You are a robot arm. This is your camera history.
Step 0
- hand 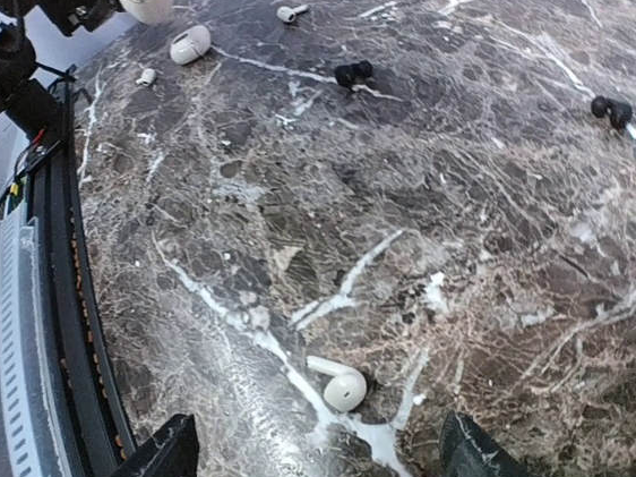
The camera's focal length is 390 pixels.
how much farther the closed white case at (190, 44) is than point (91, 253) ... 8cm
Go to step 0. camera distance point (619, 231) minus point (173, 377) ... -4cm
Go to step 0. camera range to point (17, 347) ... 24cm
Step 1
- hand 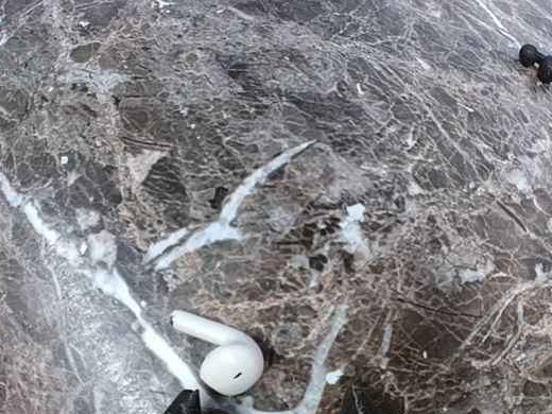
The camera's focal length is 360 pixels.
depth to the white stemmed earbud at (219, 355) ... 9cm
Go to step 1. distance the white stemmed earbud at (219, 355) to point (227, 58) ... 12cm
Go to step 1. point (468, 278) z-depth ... 11cm
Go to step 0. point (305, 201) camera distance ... 22cm
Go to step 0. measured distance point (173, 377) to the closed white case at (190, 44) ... 32cm
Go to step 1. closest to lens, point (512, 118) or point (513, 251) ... point (513, 251)
